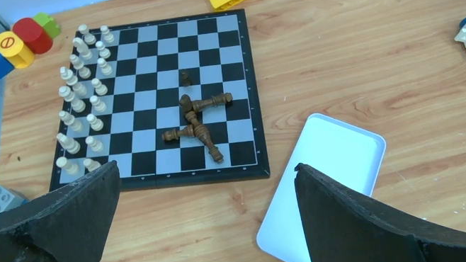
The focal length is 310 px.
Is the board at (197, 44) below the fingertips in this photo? No
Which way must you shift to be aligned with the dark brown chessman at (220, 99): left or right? Right
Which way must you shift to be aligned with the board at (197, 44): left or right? Left
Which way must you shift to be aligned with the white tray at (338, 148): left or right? Right
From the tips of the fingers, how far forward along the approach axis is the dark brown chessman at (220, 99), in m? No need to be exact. 0.22 metres
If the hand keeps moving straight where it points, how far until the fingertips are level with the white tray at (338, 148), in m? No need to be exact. 0.15 metres
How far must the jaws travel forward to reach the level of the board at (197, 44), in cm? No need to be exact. 32 centimetres
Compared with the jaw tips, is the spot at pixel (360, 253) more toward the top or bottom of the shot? Bottom
